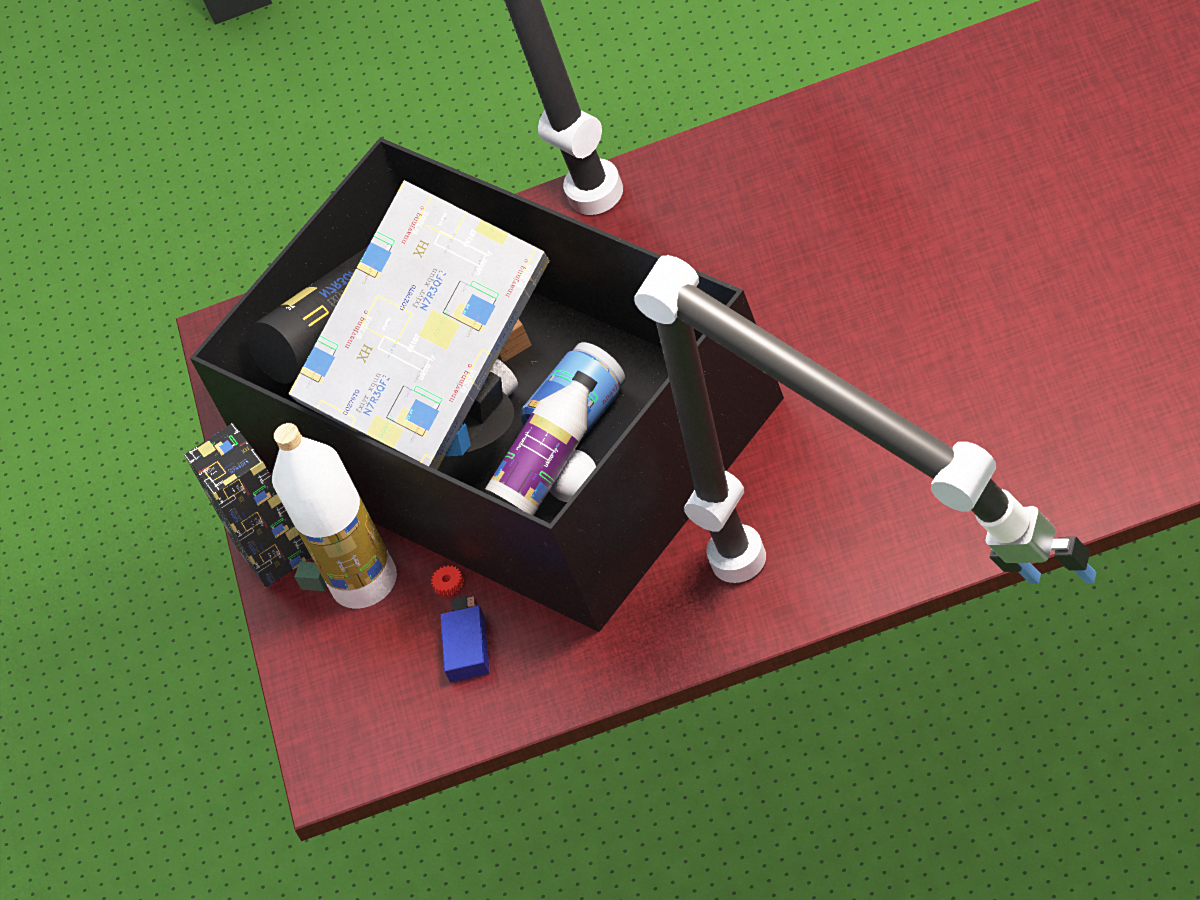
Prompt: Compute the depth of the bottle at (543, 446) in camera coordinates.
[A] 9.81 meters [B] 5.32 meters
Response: [B] 5.32 meters

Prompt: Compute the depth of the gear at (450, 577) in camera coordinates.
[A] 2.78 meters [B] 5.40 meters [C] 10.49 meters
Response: [B] 5.40 meters

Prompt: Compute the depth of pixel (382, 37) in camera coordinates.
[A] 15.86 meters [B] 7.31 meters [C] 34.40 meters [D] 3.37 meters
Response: [B] 7.31 meters

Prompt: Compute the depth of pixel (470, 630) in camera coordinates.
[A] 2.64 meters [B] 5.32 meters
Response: [B] 5.32 meters

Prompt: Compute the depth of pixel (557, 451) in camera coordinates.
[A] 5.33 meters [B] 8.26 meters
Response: [A] 5.33 meters

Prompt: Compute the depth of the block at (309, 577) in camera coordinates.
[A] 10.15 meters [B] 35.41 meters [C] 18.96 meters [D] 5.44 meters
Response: [D] 5.44 meters

